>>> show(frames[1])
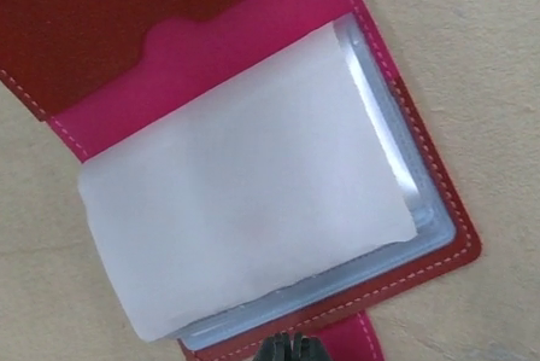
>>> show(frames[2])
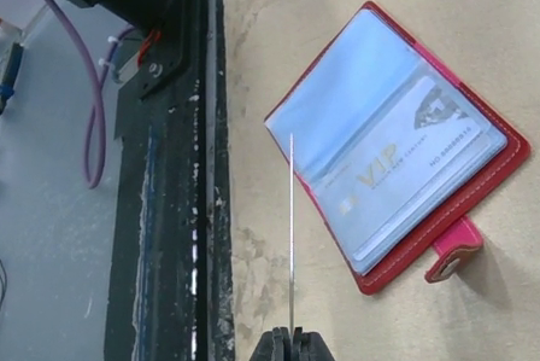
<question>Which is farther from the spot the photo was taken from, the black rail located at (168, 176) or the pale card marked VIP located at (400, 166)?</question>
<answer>the black rail</answer>
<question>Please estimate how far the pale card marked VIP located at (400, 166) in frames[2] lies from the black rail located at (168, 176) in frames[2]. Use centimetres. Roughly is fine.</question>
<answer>about 24 centimetres</answer>
